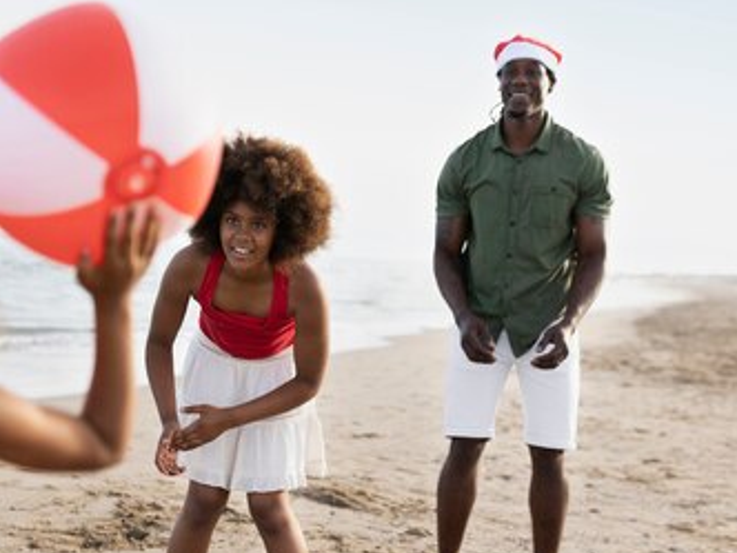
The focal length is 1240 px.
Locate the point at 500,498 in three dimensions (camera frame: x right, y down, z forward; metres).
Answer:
(0.78, 1.31, 7.38)

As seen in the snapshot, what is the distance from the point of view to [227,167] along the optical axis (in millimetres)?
3968

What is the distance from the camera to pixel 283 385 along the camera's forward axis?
4.03 meters

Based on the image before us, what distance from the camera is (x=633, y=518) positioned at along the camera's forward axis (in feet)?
23.5

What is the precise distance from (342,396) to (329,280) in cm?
2046

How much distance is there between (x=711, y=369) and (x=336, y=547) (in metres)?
9.95

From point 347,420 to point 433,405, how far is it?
131 centimetres

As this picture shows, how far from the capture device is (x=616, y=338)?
18821 mm

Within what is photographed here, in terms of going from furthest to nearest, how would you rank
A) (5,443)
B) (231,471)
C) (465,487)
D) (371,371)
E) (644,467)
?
(371,371) → (644,467) → (465,487) → (231,471) → (5,443)

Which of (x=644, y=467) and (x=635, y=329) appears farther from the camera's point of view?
(x=635, y=329)

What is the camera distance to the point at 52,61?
6.75 ft

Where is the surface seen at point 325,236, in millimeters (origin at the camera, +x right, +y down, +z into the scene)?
(-144, -132, 4088)

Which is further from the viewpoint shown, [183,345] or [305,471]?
[183,345]

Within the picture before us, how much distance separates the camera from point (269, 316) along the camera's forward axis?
404 centimetres

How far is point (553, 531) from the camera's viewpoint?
5229mm

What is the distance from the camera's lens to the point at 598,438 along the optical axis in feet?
31.9

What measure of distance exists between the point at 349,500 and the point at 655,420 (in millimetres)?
4618

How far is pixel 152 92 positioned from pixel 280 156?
1917 millimetres

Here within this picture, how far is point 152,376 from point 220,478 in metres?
0.41

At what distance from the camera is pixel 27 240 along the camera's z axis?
2.06m

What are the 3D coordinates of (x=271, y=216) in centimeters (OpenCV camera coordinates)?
(-31, -19, 394)

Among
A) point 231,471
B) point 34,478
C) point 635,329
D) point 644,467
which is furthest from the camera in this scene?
point 635,329

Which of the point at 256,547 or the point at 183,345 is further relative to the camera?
the point at 183,345
